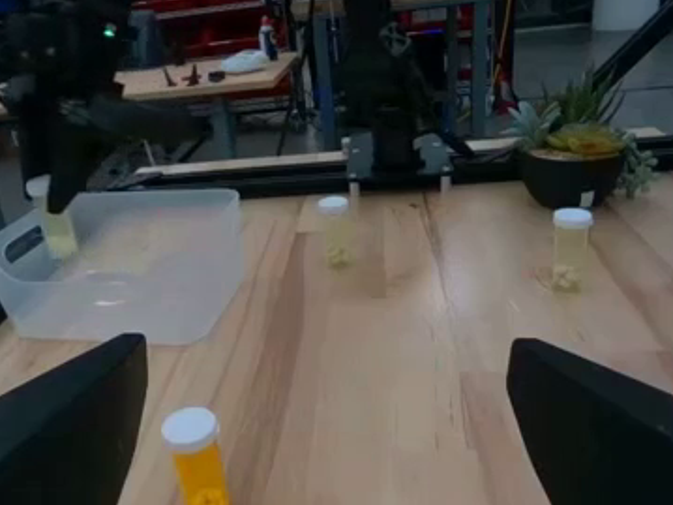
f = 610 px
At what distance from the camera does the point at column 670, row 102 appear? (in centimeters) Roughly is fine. 383 cm
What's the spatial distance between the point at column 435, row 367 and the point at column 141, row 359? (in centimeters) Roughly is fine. 33 cm
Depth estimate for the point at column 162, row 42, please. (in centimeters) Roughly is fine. 326 cm
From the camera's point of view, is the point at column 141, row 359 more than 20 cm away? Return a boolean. False
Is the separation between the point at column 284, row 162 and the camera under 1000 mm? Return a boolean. True
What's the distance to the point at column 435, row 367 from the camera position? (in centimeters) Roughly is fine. 41 cm
